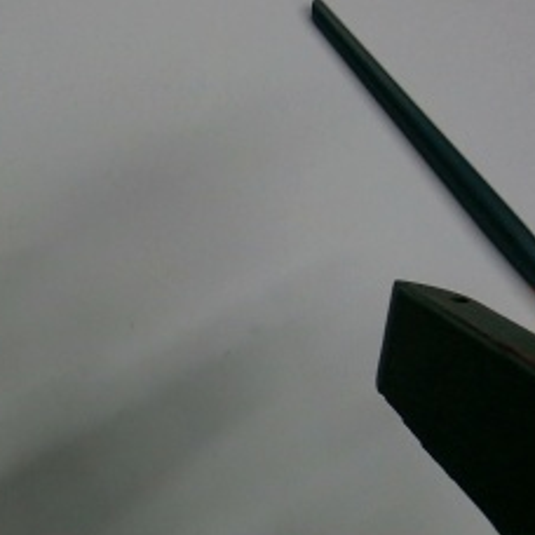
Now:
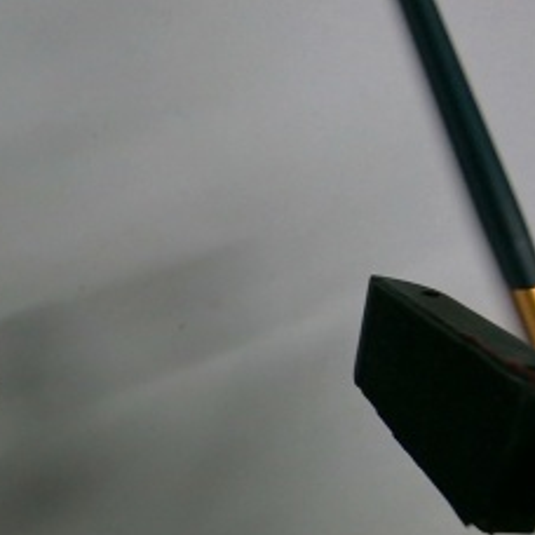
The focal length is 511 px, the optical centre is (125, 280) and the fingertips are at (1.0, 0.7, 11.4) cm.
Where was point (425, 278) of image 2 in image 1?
[444, 281]
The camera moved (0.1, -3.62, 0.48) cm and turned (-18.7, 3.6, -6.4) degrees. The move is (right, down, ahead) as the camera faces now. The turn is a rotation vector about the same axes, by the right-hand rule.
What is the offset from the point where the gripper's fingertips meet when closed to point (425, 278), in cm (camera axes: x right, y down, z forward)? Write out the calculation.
In image 1: (444, 281)
Lens distortion: small
With the camera's turn undone = (444, 281) rotated by (18.7, -3.6, 6.4) degrees = (420, 147)
Disparity in y = 147 - 278 = -131 px
Pixels from centre = 147 - 280 = -133 px
Depth = (focal length × move down - pixels from centre × move ahead) / disparity = (511 × (-3.62) - (-133) × 0.48) / (-131) = (-1849.82 - (-63.84)) / (-131) = -1785.98 / (-131) = 13.6 cm
Right of the camera = (x - centre x) × depth / focal length = (425 - 125) × 13.6 / 511 = 8.0 cm
Down from the camera = (y - centre y) × depth / focal length = (278 - 280) × 13.6 / 511 = -0.1 cm
Offset = (right, down, depth) - fingertips = (8.0, -0.1, 13.6) - (1.0, 0.7, 11.4) = (7.0, -0.8, 2.2) cm
Between the fingers? no
